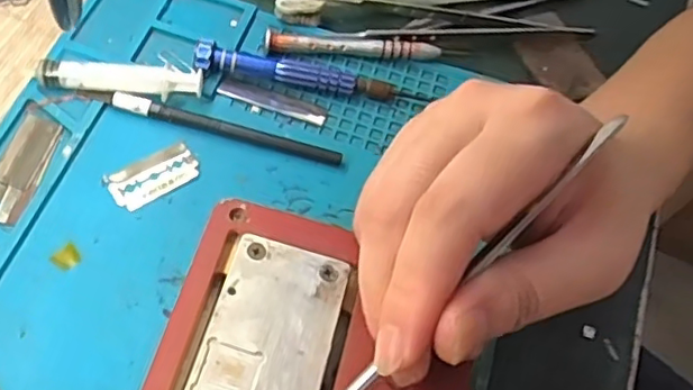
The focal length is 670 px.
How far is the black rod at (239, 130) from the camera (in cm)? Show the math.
Edges: (111, 97), (342, 160)
Actual span parallel to the image plane ≈ 11.8 cm
Apparent span = √((342 − 111)² + (160 − 97)²) = 239 px
Distance = focal length × actual span ÷ apparent span = 670 × 11.8 ÷ 239 = 33.1 cm
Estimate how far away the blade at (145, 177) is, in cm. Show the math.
Edges: (112, 197), (196, 156)
Actual span parallel to the image plane ≈ 4.4 cm
Apparent span = √((196 − 112)² + (197 − 156)²) = 93 px
Distance = focal length × actual span ÷ apparent span = 670 × 4.4 ÷ 93 = 31.7 cm
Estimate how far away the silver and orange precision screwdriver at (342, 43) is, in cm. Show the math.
Edges: (264, 41), (441, 55)
Actual span parallel to the image plane ≈ 9.4 cm
Apparent span = √((441 − 264)² + (55 − 41)²) = 178 px
Distance = focal length × actual span ÷ apparent span = 670 × 9.4 ÷ 178 = 35.4 cm
